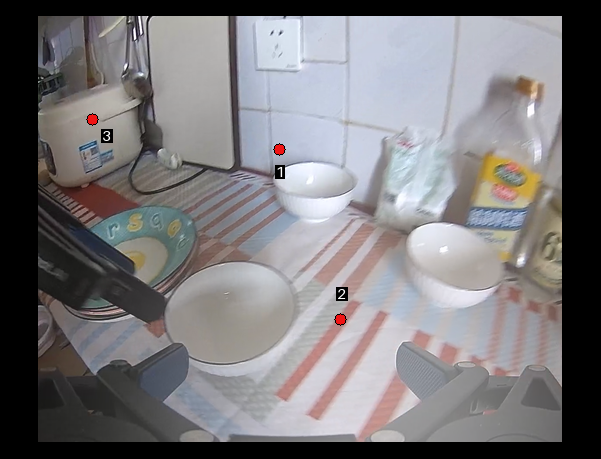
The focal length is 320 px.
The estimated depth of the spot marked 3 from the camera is 0.57m.
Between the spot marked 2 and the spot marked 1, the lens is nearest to the spot marked 2.
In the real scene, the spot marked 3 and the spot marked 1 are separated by 0.42m, point to point.
